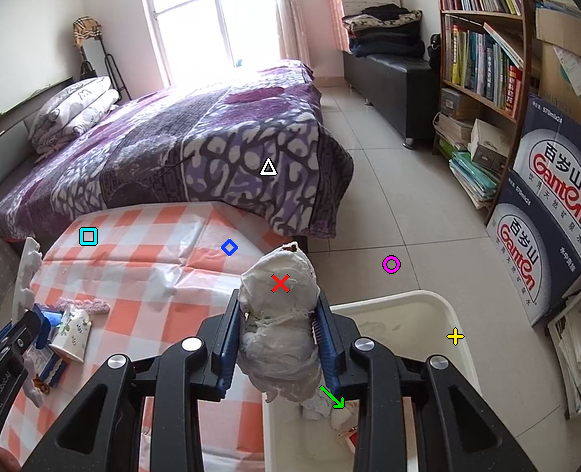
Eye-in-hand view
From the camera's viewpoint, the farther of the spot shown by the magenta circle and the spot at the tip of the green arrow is the spot shown by the magenta circle.
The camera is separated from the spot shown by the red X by 0.096 m.
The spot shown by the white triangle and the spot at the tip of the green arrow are 0.465 m apart.
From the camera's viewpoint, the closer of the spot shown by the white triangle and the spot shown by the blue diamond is the spot shown by the blue diamond.
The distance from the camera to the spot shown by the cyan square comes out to 0.429 m.
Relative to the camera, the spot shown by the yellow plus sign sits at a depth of 0.224 m.
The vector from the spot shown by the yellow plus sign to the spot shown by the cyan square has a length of 0.680 m.
